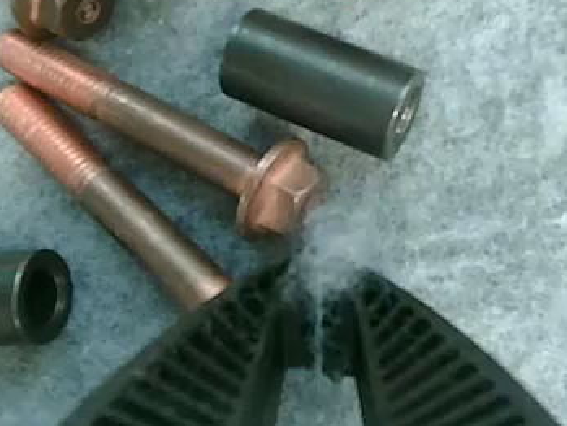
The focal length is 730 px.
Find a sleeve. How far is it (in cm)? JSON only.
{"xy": [322, 83], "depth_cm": 12.4}
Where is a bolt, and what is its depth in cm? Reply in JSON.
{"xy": [160, 121], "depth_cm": 13.7}
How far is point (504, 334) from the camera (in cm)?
13.2
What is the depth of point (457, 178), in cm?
13.7
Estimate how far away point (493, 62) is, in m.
0.139
